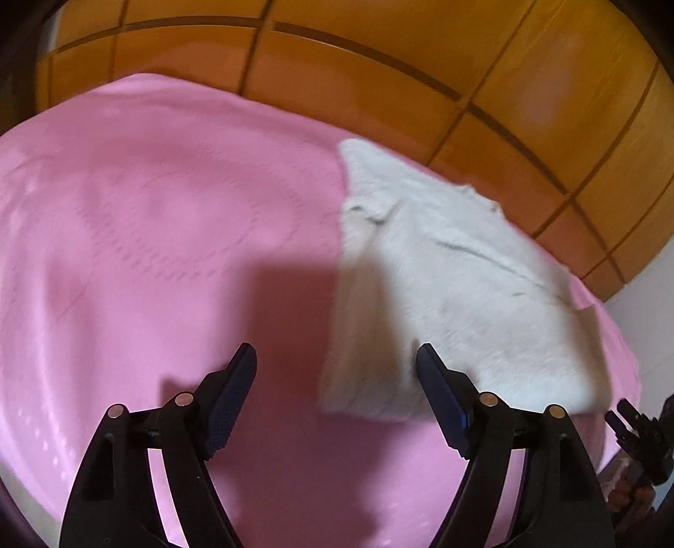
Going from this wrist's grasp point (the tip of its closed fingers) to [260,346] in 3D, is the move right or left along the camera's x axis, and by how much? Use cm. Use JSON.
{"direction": "left", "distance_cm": 3.9}

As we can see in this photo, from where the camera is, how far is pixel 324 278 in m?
0.163

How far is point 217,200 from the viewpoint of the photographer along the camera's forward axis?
16.9 centimetres

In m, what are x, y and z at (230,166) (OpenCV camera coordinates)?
(-0.095, -0.097, 0.201)

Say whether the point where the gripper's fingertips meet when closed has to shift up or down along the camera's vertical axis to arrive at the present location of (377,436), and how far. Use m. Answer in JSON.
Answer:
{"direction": "down", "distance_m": 0.049}

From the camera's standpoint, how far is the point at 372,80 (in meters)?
0.347

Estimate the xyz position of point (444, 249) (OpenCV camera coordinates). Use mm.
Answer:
(100, -24, 225)

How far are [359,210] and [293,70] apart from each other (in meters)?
0.349

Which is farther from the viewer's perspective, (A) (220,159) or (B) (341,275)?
(A) (220,159)

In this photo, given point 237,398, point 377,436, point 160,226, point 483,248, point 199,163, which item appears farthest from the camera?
point 483,248

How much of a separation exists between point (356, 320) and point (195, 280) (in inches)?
3.71

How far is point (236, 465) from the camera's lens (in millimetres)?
82

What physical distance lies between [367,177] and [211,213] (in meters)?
0.148

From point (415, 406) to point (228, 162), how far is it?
0.240m

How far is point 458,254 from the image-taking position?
0.754 feet

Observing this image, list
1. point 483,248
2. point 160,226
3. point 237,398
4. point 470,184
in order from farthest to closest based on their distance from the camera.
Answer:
point 470,184
point 483,248
point 160,226
point 237,398

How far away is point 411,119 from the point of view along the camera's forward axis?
394 mm

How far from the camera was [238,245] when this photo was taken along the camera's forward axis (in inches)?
6.04

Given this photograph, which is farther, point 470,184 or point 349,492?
point 470,184

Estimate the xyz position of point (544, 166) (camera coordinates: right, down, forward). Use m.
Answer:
(0.460, -0.242, 0.393)

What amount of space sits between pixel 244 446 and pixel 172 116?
0.363 metres

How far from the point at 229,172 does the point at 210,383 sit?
0.588 feet

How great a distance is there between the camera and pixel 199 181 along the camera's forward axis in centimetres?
17.5

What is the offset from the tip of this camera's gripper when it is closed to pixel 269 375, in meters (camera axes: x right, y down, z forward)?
(-0.032, 0.014, -0.015)

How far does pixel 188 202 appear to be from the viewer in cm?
15.9

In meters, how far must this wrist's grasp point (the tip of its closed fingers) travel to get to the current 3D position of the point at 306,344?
0.016

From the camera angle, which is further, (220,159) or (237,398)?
(220,159)
